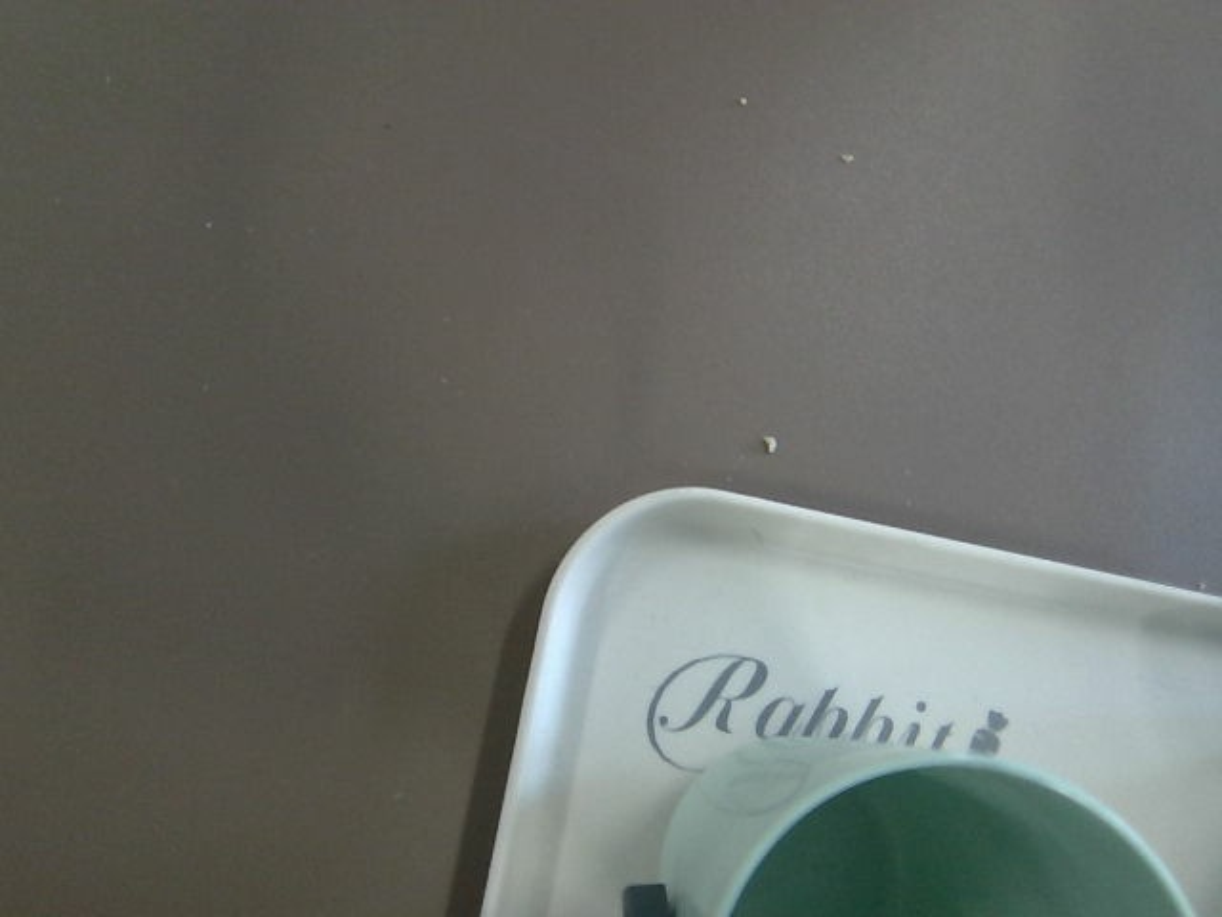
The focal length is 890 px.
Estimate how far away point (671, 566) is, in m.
0.212
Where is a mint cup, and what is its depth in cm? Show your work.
Pixel: (829, 830)
Edges: (669, 828), (1129, 828)
Span in the image = 1129 - 669 = 460 px
Physical span ≈ 9.8 cm
Distance = focal length * physical span / span in the image = 890 * 9.8 / 460 = 19.0 cm
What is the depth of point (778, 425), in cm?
22.3
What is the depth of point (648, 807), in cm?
20.2
